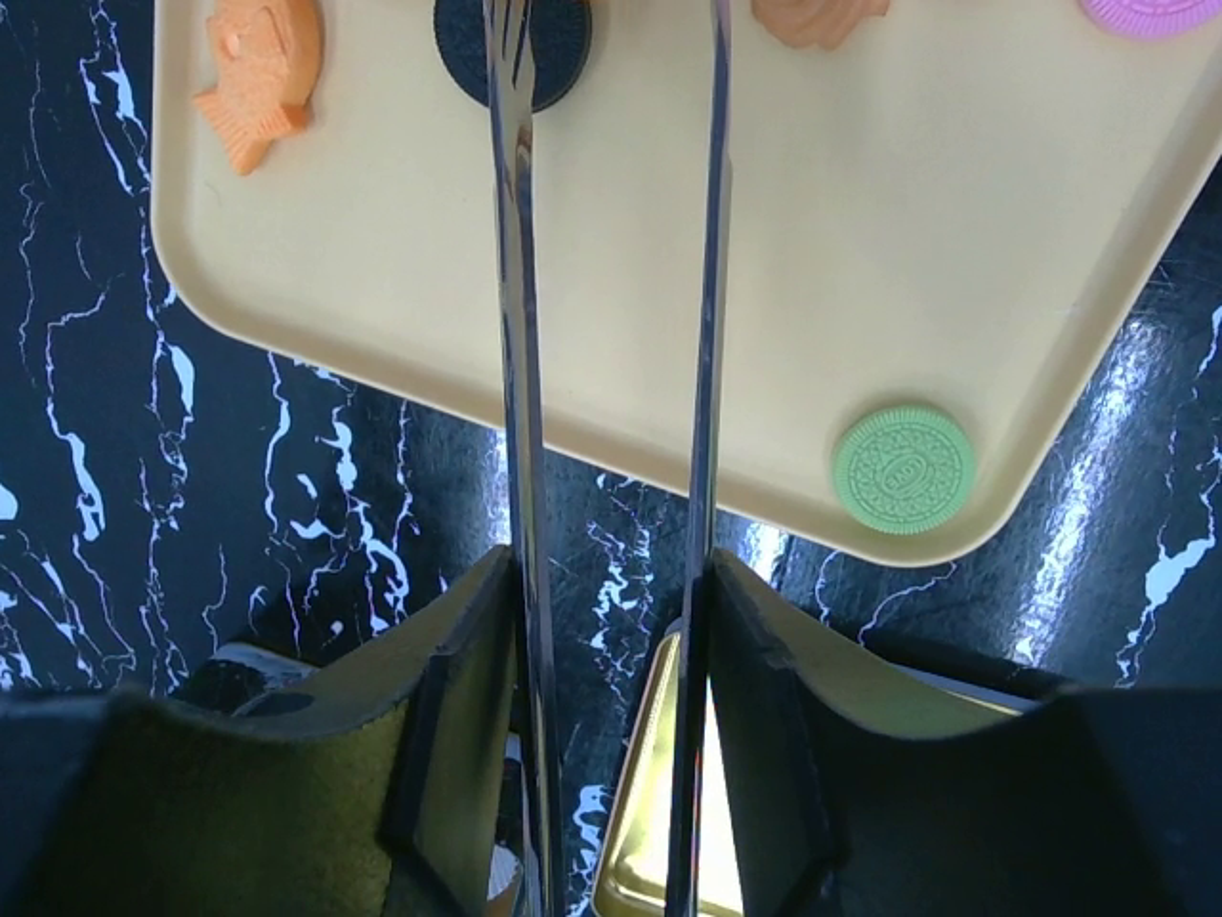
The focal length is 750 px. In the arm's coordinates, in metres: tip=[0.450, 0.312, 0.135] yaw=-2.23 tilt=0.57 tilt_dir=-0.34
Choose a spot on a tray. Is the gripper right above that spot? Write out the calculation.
Tray: at (965, 186)
Spot straight below the gripper: (681, 412)
Offset right in the picture ~ 0.083 m
Offset up in the picture ~ 0.072 m
Picture right, in the arm's axes = (cos(yaw), sin(yaw)) = (cos(-2.23), sin(-2.23)) = (-0.612, -0.790)
Picture up, in the arm's axes = (-sin(yaw), cos(yaw)) = (0.790, -0.612)
Move = offset right * picture right + offset up * picture up = 0.083 * (-0.612, -0.790) + 0.072 * (0.790, -0.612) = (0.006, -0.110) m
Target = tip + move = (0.450, 0.312) + (0.006, -0.110) = (0.456, 0.202) m
Distance to move = sqrt(0.006**2 + (-0.110)**2) = 0.110 m
Lined up (within 0.02 m)? 0.110 >= 0.02, so no
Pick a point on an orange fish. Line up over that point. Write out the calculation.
Orange fish: at (264, 42)
Spot straight below the gripper: (681, 412)
Offset right in the picture ~ -0.124 m
Offset up in the picture ~ 0.116 m
Picture right, in the arm's axes = (cos(yaw), sin(yaw)) = (cos(-2.23), sin(-2.23)) = (-0.612, -0.790)
Picture up, in the arm's axes = (-sin(yaw), cos(yaw)) = (0.790, -0.612)
Move = offset right * picture right + offset up * picture up = -0.124 * (-0.612, -0.790) + 0.116 * (0.790, -0.612) = (0.168, 0.027) m
Target = tip + move = (0.450, 0.312) + (0.168, 0.027) = (0.618, 0.339) m
Distance to move = sqrt(0.168**2 + 0.027**2) = 0.170 m
Already lined up (within 0.02 m)? 0.170 >= 0.02, so no
